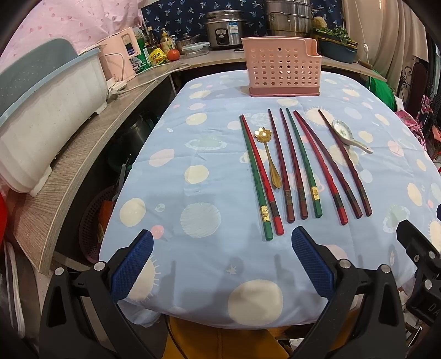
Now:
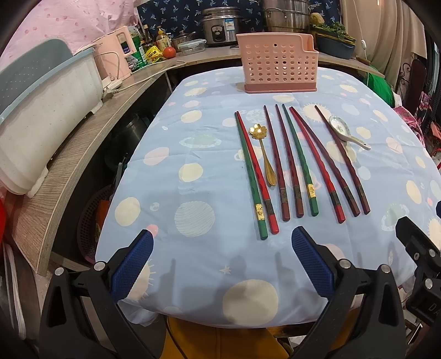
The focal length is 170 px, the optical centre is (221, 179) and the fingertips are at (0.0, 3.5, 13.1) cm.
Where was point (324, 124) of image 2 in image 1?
[327, 128]
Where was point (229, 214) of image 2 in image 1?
[235, 215]
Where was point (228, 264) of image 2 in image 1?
[233, 265]
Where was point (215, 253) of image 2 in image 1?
[218, 253]
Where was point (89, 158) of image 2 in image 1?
[94, 158]
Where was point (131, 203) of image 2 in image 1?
[136, 204]
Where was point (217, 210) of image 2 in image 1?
[222, 212]
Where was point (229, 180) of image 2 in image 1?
[234, 182]
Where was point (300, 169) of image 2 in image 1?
[304, 172]
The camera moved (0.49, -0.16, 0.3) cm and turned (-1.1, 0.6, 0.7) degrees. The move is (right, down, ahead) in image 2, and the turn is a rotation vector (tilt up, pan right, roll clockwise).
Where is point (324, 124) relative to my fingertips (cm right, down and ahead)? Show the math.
Same point in image 1: (327, 128)
Lens distortion: too large to triangulate
Depth ~ 25.3 cm
Right of the camera ~ 18.6 cm
Down from the camera ~ -9.8 cm
Offset = (right, down, depth) - fingertips = (18.6, -9.8, 25.3) - (0.0, 3.5, 13.1) = (18.6, -13.3, 12.2) cm
Would closing now pinch that exact spot? no
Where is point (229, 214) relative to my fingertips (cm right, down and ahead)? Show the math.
Same point in image 1: (235, 215)
Lens distortion: small
Corrected for the turn = (235, 215) rotated by (1.1, -0.6, -0.7) degrees = (234, 211)
Parallax in x = 234 - 229 = 5 px, too small to triangulate
Depth ~ 18.6 cm
Right of the camera = (x - centre x) * depth / focal length = (229 - 221) * 18.6 / 170 = 0.9 cm
Down from the camera = (y - centre y) * depth / focal length = (214 - 179) * 18.6 / 170 = 3.8 cm
Offset = (right, down, depth) - fingertips = (0.9, 3.8, 18.6) - (0.0, 3.5, 13.1) = (0.9, 0.3, 5.5) cm
Would closing now pinch that exact spot? no
